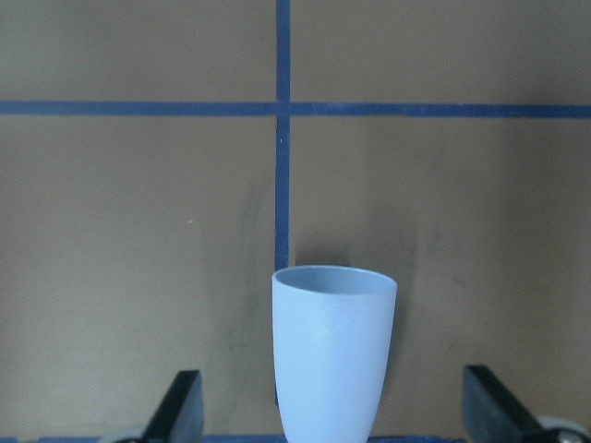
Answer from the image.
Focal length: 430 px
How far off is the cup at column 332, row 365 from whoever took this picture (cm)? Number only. 24.3
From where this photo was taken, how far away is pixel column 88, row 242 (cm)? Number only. 30.1
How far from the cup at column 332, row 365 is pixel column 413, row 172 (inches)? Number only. 5.8
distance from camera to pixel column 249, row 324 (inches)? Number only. 12.0
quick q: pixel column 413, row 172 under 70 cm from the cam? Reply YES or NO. YES
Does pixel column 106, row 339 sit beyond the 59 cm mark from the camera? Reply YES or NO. NO
